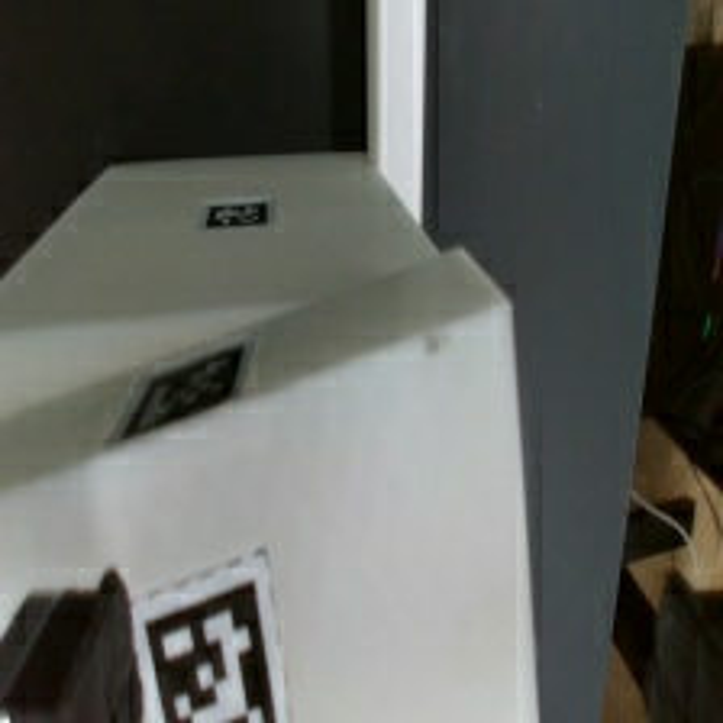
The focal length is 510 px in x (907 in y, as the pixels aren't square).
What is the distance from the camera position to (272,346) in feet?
0.33

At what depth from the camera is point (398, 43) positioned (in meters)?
0.22

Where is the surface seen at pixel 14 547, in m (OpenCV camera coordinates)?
(-0.058, 0.018, 0.084)

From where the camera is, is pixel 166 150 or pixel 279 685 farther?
pixel 166 150

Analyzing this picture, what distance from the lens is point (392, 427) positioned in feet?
0.29

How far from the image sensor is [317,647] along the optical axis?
0.312 ft

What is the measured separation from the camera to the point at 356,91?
249mm

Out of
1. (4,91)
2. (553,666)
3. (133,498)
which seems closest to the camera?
(133,498)

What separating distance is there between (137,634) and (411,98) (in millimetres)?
174

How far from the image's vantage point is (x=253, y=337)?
10.8 cm

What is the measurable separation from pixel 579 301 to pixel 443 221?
8.8 cm

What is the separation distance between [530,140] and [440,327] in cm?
20.4

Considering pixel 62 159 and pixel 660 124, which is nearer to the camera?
pixel 62 159

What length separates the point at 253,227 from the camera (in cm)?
16.3

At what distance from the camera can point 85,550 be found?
3.37 inches

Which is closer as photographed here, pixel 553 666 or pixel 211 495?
pixel 211 495

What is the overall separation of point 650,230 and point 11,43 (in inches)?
12.79

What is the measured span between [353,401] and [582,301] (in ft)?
0.80

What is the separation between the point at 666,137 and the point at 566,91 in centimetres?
6.4

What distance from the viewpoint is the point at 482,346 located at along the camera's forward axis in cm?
9.0

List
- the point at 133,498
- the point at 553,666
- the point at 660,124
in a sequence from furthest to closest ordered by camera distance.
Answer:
the point at 553,666
the point at 660,124
the point at 133,498

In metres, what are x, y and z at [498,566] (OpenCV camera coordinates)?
(0.025, 0.023, 0.098)

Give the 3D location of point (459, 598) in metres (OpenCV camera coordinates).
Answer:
(0.018, 0.026, 0.098)
